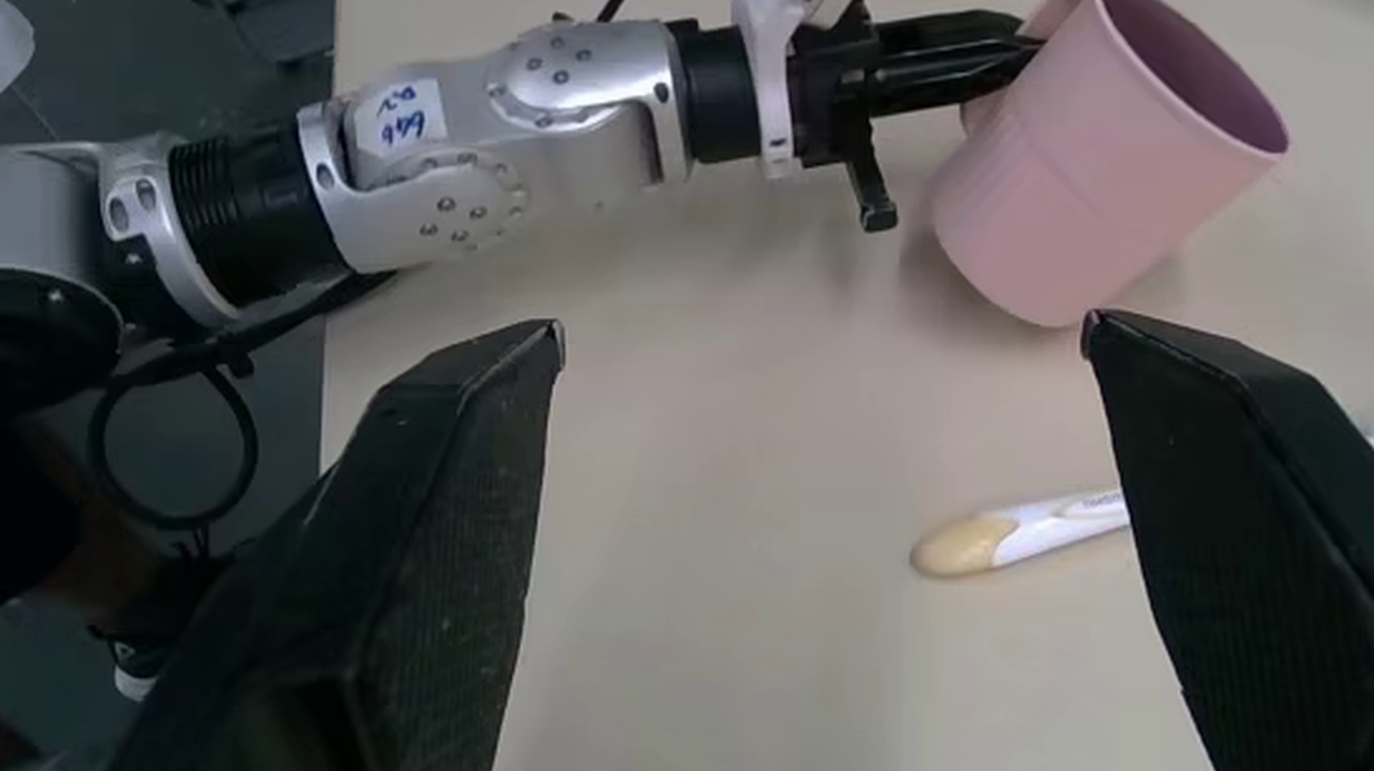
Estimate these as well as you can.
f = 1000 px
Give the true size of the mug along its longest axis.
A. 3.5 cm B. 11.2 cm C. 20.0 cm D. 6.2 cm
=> B
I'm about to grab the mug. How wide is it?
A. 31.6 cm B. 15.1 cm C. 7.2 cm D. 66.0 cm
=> C
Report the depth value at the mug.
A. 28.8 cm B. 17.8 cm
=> A
